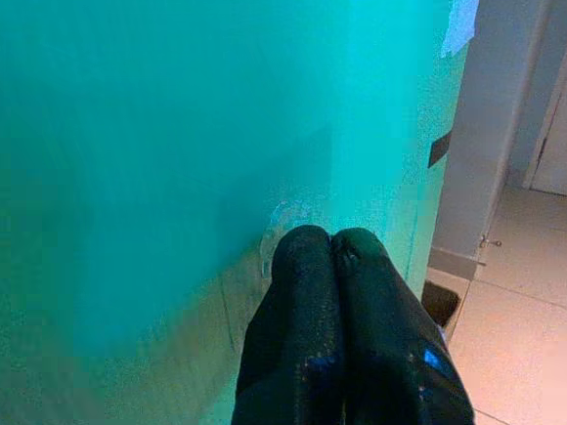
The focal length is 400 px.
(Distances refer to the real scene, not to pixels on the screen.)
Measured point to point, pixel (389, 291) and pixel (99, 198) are 5.2 cm apart.
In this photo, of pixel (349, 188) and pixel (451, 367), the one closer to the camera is pixel (451, 367).
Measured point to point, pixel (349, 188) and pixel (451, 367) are 9.9 cm apart.
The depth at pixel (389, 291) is 6.8 cm.
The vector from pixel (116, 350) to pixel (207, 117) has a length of 5.0 cm.
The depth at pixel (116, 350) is 8.0 cm.
